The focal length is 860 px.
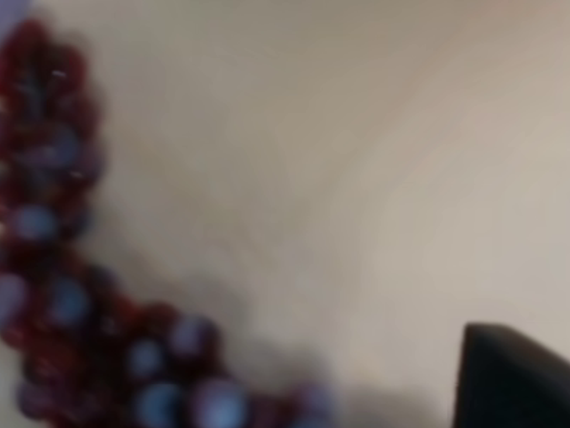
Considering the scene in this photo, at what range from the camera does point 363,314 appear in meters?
0.30

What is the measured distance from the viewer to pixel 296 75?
0.30 metres

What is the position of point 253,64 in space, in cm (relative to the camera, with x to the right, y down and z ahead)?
(-1.1, -5.2, 30.2)

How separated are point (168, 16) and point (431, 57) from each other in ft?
0.30

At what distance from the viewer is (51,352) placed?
0.28 metres

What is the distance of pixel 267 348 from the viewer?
304 mm

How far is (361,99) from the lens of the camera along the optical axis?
29.7cm

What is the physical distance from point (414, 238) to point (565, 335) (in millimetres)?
56

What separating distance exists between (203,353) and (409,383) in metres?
0.07

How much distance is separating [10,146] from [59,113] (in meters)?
0.02

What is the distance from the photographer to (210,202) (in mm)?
307

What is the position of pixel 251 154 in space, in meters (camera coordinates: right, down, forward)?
(-0.012, -0.021, 0.304)

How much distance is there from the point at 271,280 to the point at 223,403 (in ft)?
0.17

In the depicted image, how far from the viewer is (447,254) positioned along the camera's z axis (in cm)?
29.3

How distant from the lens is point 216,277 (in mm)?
308

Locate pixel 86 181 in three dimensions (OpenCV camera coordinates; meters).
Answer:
(-0.070, -0.011, 0.300)

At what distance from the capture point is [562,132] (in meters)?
0.28

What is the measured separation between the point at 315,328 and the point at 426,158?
2.73 inches
